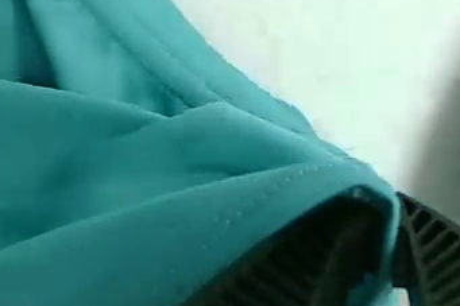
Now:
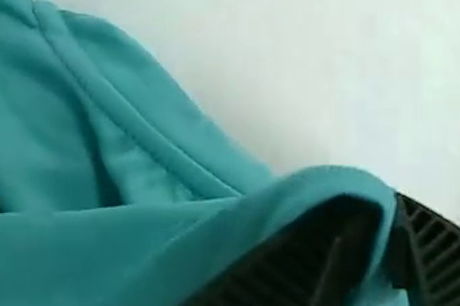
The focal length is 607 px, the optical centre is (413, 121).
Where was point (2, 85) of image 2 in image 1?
out of view
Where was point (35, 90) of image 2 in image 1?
out of view
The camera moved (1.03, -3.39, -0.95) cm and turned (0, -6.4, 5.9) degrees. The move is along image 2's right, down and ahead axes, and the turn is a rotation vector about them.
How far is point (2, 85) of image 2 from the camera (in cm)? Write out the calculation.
Match in image 1: out of view, so can't triangulate
Depth by eye ≈ 20.0 cm
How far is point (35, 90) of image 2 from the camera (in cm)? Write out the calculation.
Match in image 1: out of view, so can't triangulate
Depth by eye ≈ 20.2 cm
